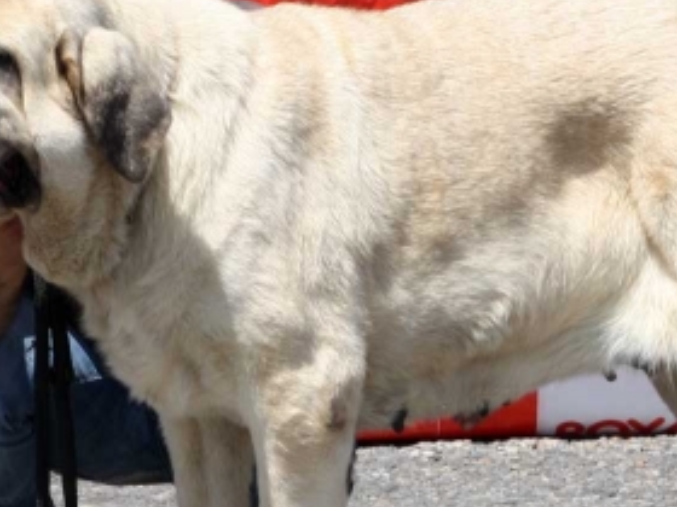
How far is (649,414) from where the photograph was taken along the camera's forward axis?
46.1ft

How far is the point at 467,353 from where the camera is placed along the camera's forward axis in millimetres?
9967

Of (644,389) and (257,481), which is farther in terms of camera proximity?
(644,389)

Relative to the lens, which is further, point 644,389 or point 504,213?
point 644,389

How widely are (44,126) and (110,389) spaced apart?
1.76 m

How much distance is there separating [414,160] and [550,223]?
36 centimetres

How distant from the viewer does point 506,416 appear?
1407 centimetres

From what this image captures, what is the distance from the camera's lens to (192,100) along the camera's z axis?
9.25 metres

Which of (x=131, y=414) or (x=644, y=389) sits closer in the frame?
(x=131, y=414)

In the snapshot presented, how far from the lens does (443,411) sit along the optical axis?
10178mm

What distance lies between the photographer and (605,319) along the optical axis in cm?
996

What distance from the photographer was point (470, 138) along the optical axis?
9.76m

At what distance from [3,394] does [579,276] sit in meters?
1.28

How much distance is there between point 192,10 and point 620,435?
490cm

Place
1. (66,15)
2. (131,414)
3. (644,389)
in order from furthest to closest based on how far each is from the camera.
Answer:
(644,389), (131,414), (66,15)

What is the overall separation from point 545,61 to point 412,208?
422 mm

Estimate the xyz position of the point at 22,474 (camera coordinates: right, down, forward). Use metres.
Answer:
(-0.68, 0.48, 10.44)

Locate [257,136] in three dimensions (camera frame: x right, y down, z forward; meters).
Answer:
(-0.16, -0.23, 9.32)

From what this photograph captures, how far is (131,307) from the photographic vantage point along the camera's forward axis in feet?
30.7

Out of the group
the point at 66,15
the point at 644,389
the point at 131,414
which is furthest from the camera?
the point at 644,389

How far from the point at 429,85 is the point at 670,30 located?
0.52m

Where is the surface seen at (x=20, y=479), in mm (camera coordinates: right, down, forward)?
(-684, 486, 10445)

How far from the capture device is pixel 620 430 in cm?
1413
